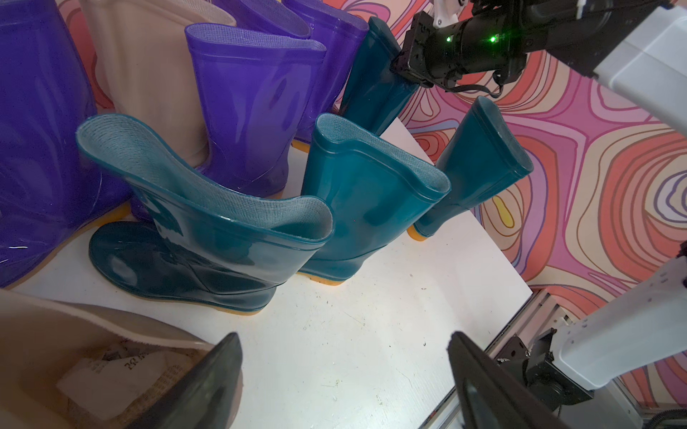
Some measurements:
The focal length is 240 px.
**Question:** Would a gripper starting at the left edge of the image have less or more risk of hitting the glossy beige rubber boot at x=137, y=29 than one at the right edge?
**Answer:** More

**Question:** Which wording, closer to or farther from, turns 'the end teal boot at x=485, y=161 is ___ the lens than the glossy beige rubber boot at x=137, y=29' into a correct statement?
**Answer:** Farther from

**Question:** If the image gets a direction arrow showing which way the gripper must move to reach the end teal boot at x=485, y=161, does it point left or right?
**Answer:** Right

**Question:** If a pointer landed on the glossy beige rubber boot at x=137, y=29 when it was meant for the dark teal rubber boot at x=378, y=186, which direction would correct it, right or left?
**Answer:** Right

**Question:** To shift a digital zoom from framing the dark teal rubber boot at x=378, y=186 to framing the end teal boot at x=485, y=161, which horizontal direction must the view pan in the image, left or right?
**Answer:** Right

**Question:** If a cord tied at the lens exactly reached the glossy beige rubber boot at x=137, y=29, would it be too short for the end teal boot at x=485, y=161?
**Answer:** Yes

